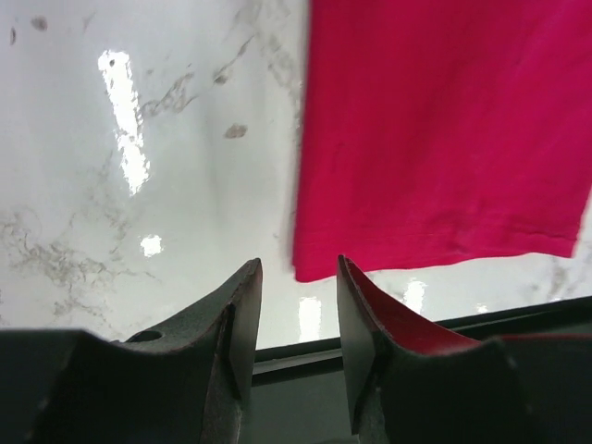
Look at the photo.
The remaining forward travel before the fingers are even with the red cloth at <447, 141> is 3.2 in.
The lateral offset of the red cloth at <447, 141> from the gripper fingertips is 3.2 in to the right.
